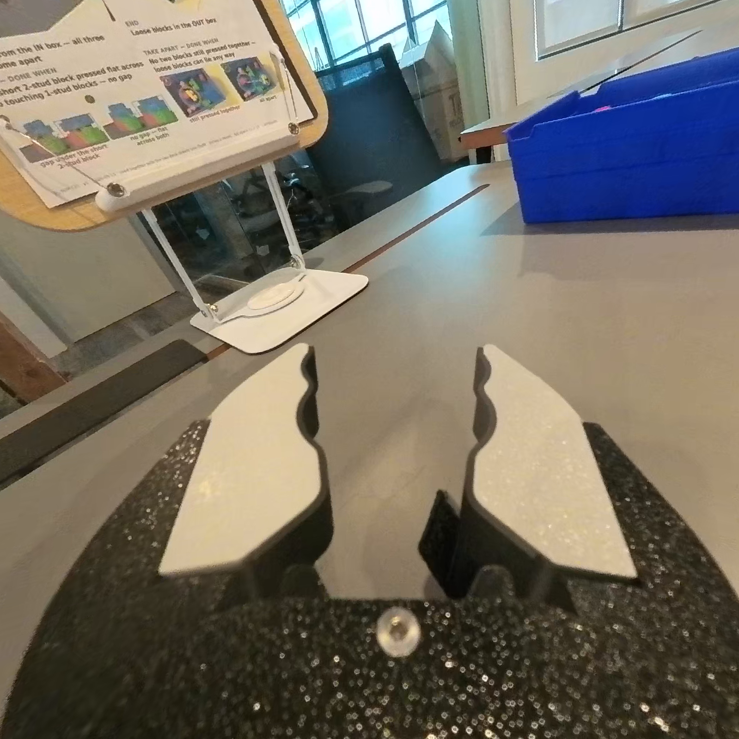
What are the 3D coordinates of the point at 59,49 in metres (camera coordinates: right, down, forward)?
(-0.251, -0.262, 0.325)

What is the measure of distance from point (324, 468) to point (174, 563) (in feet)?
0.097

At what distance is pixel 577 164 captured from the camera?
0.360 metres

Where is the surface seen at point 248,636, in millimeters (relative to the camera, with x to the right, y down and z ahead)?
(-16, 35, 50)

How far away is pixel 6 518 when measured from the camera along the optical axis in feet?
0.961

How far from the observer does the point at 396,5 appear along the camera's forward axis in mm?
4045

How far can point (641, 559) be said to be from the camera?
59 mm

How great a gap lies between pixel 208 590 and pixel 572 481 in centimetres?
6.9

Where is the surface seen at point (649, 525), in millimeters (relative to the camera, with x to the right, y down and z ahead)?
(51, 28, 64)

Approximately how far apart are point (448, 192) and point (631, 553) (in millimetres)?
727

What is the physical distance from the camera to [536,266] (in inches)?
13.73

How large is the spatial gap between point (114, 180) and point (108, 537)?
383 mm

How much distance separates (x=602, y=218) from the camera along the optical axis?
0.381 m

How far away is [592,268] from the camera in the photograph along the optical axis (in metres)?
0.314

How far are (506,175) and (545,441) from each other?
0.710 meters

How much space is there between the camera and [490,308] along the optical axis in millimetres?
316

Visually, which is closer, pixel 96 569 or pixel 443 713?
pixel 443 713

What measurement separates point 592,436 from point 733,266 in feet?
0.946

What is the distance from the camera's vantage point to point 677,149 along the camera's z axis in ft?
0.993
